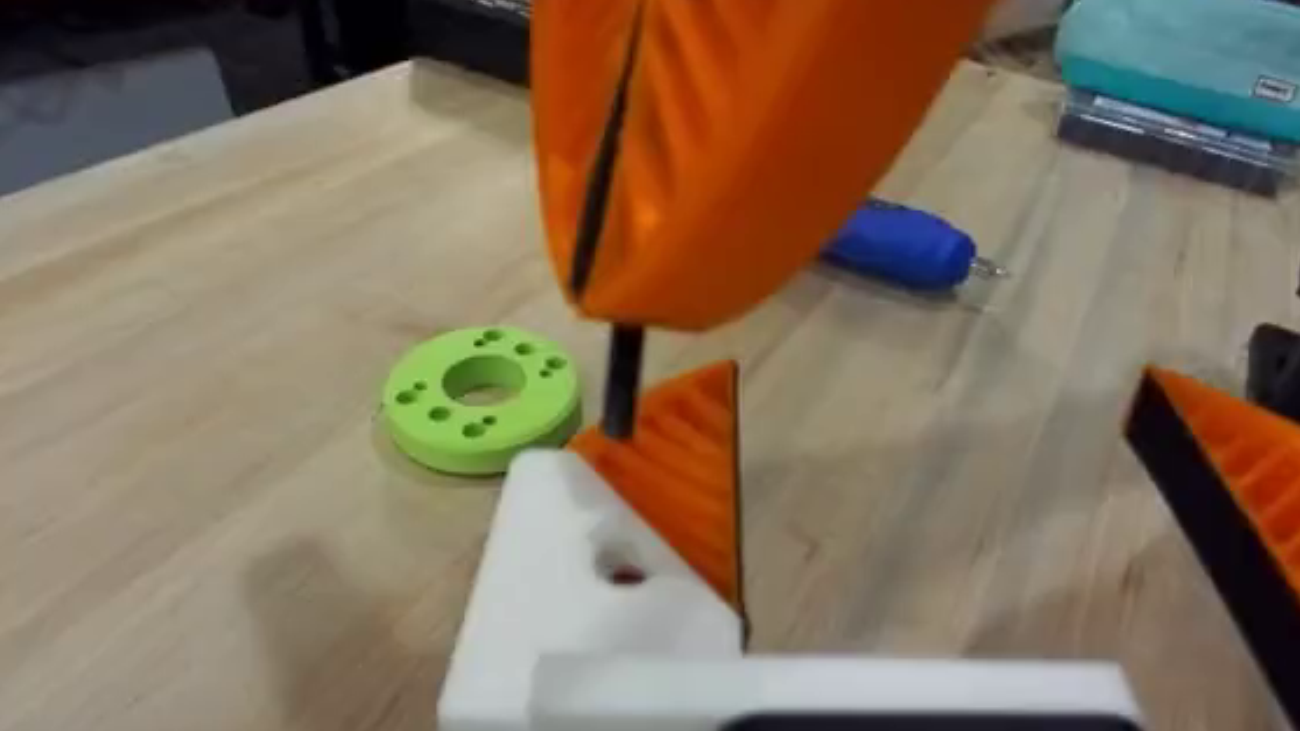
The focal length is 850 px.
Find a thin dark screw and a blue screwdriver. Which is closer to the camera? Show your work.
Thin dark screw: pixel (621, 379), depth ≈ 12.0 cm
Blue screwdriver: pixel (904, 244), depth ≈ 51.5 cm
Compare the depths: 12.0 < 51.5
Closer to the camera: thin dark screw
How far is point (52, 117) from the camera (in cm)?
128.8
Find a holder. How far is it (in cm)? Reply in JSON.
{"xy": [530, 412], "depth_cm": 38.2}
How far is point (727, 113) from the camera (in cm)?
8.4
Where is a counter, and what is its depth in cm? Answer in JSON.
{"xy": [208, 351], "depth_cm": 42.1}
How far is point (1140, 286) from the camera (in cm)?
57.8
